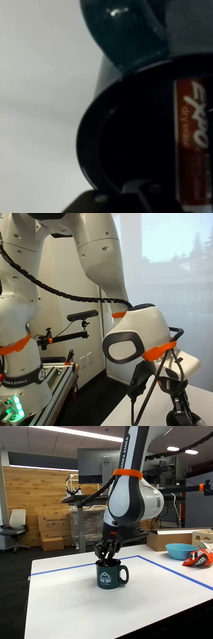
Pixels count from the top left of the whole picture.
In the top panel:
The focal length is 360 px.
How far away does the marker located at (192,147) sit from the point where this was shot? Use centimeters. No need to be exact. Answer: Approx. 15 cm
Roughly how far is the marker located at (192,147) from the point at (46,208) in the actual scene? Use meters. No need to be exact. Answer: Approx. 0.23 m
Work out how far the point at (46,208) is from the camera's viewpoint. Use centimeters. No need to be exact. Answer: Approx. 34 cm
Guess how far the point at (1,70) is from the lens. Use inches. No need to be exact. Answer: Approx. 10 in
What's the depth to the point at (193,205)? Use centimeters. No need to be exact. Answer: Approx. 14 cm
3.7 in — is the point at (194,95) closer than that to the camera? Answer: Nope
